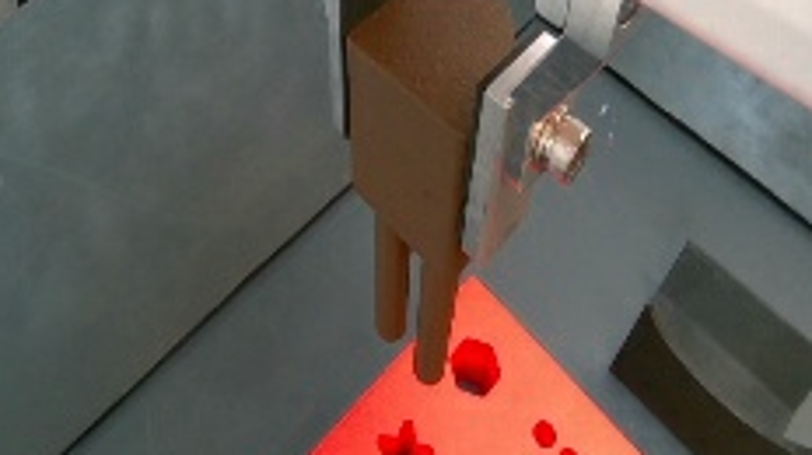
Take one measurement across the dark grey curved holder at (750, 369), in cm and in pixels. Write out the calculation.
Real size ≈ 11.1 cm
Opposite edges: (672, 431), (781, 322)
Apparent size = √((781 − 672)² + (431 − 322)²) = 154 px
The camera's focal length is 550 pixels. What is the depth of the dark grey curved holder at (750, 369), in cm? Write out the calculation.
Distance = focal length × real size ÷ apparent size = 550 × 11.1 ÷ 154 = 39.6 cm
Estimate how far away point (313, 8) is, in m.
0.47
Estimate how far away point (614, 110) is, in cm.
56.8
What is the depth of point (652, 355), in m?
0.40
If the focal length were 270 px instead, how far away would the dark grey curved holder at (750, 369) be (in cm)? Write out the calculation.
Distance = focal length × real size ÷ apparent size = 270 × 11.1 ÷ 154 = 19.5 cm
